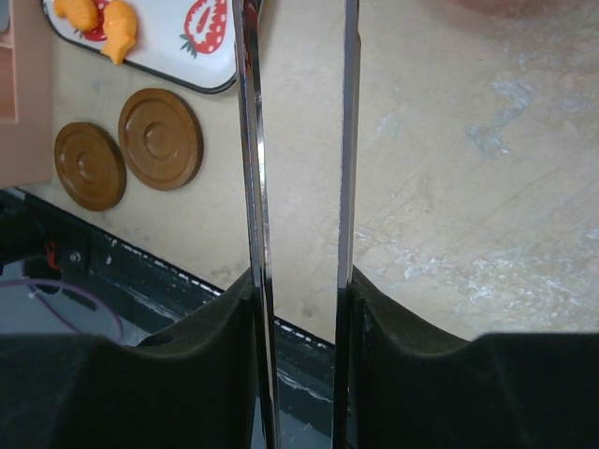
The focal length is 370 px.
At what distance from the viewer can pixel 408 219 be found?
0.332 m

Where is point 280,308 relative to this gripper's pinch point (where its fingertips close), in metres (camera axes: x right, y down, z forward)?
(-0.027, 0.072, 0.263)

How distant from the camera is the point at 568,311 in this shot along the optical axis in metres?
0.303

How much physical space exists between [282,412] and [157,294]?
8.52 inches

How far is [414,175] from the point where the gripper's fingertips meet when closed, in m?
0.204

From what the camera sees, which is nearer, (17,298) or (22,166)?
(22,166)

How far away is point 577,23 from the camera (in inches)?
9.87

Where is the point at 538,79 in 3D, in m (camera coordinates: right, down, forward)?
(0.171, -0.111, 0.267)

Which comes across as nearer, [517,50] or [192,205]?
[517,50]

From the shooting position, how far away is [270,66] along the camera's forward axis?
0.339 meters

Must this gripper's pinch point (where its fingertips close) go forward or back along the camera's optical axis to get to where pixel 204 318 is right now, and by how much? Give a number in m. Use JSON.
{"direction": "back", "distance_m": 0.062}

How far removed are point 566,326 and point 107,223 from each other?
51.9 cm

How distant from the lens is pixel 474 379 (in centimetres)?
3.5

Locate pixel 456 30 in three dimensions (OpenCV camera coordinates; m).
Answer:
(0.115, -0.152, 0.278)

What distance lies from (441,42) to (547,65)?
7.8 cm

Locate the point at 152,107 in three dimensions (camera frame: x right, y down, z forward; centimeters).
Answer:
(-16.4, -13.1, 38.9)

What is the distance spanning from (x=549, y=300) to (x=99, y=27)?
51.6cm

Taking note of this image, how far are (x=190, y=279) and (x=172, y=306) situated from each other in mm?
52

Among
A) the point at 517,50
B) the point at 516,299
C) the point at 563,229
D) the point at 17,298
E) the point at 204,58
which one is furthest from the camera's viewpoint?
the point at 17,298

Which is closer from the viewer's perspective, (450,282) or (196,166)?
(450,282)

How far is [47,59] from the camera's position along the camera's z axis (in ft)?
1.409

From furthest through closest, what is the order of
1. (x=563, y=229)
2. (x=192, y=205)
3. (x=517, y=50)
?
(x=192, y=205) → (x=563, y=229) → (x=517, y=50)

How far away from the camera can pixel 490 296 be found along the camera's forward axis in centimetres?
32.4

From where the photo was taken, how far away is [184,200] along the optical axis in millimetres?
420

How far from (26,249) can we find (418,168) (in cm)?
50.8

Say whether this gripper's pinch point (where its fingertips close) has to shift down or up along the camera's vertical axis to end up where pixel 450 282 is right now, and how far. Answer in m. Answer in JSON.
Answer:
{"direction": "down", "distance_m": 0.032}

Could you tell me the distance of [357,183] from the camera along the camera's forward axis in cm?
33.9
